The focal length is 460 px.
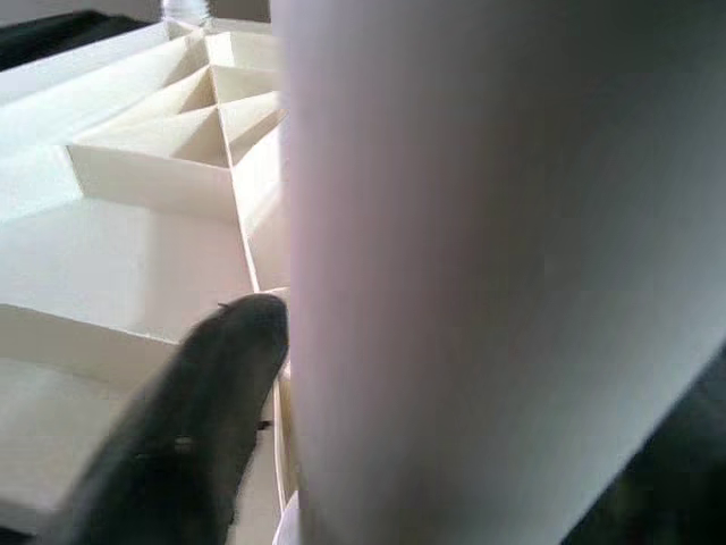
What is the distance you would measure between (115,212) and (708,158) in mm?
292

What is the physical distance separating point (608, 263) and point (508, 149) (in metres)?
0.015

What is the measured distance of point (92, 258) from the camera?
0.240 meters

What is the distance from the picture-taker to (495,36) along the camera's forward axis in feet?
0.121

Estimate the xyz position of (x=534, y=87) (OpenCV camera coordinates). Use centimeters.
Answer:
(1.4, -1.4, 3.7)

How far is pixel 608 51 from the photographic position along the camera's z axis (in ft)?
0.114

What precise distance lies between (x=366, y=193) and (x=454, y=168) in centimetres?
1.1

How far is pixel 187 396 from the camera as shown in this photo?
0.061 metres

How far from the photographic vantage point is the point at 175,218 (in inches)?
10.63

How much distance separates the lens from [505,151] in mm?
40

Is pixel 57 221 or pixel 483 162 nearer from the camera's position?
pixel 483 162

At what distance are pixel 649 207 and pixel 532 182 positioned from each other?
1.0cm

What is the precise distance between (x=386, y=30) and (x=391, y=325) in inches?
1.22

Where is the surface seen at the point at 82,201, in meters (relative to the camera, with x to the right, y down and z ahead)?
(-0.170, -0.039, 0.276)

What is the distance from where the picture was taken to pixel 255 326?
7.7cm

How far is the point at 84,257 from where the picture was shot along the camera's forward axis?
0.788 feet

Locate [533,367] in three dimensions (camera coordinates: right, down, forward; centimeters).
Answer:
(1.8, 1.1, 5.0)

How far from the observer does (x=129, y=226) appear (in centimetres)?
26.3

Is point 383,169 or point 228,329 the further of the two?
point 228,329

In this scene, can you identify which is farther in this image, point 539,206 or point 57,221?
point 57,221

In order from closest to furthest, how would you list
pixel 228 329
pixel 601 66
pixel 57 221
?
pixel 601 66 < pixel 228 329 < pixel 57 221

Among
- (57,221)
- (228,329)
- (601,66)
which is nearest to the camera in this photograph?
(601,66)
